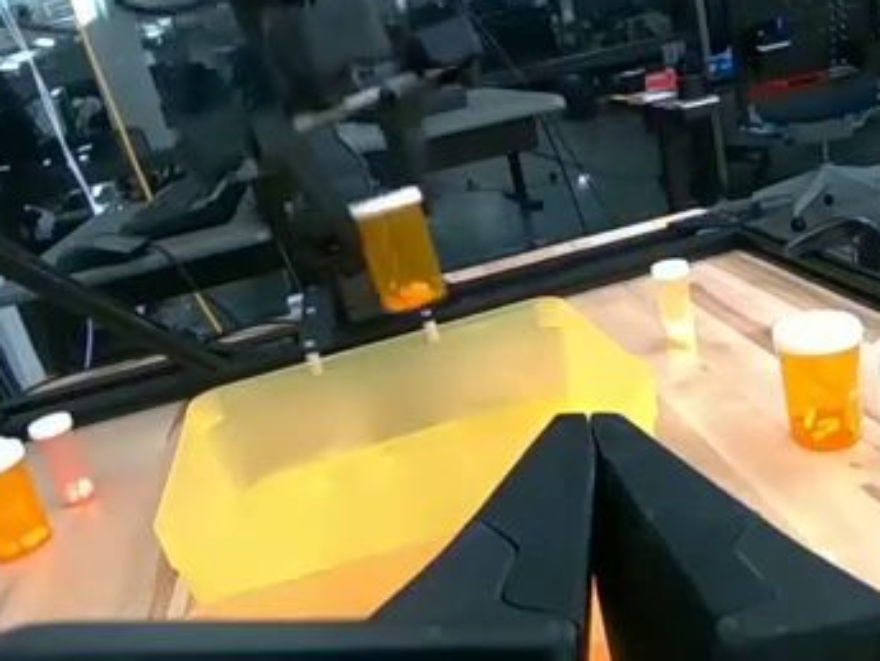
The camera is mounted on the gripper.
Would the white cap seen at [822, 330] survive a crop that discards everything to the right of the gripper?
(A) no (B) yes
Answer: A
From the camera's view, which way, right or left, would the white cap seen at [822, 330] need to slide to meet the gripper?
(A) left (B) right
Answer: A
